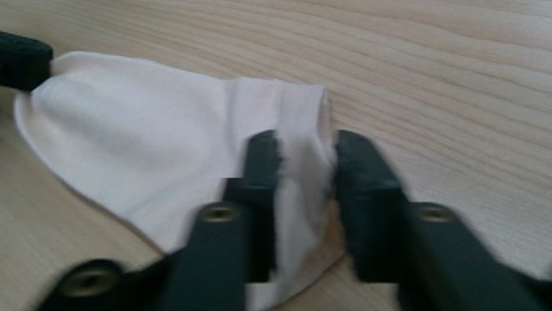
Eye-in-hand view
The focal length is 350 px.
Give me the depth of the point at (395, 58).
16.4 cm
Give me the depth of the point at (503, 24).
15.5 cm
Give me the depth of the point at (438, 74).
15.3 cm
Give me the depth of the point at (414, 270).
6.5 cm
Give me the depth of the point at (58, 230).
17.4 cm
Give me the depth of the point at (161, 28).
22.9 cm
